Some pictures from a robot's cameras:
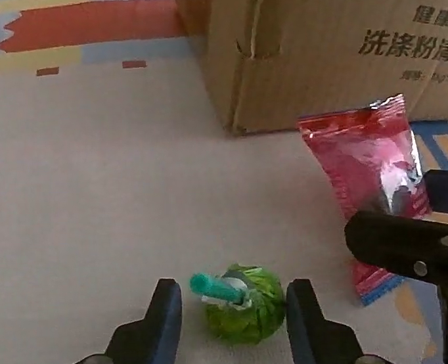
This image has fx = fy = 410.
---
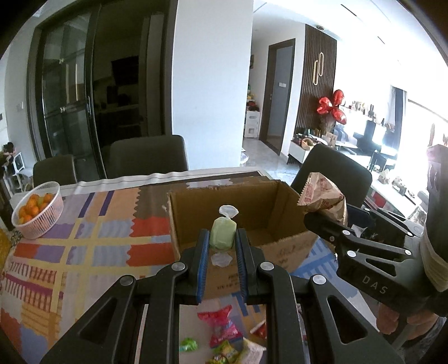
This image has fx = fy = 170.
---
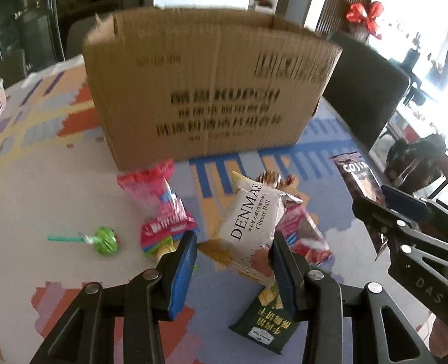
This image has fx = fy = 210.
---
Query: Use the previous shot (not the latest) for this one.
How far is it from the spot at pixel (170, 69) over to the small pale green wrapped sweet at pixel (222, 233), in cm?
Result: roughly 136.0 cm
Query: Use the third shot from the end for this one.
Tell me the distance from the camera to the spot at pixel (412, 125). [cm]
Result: roughly 20.6 cm
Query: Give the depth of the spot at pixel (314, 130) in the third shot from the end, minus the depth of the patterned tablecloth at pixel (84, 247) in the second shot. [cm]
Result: -17.6 cm
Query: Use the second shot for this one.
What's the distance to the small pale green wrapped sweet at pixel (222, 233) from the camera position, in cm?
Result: roughly 11.7 cm
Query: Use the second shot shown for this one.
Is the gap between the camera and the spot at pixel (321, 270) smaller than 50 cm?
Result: yes
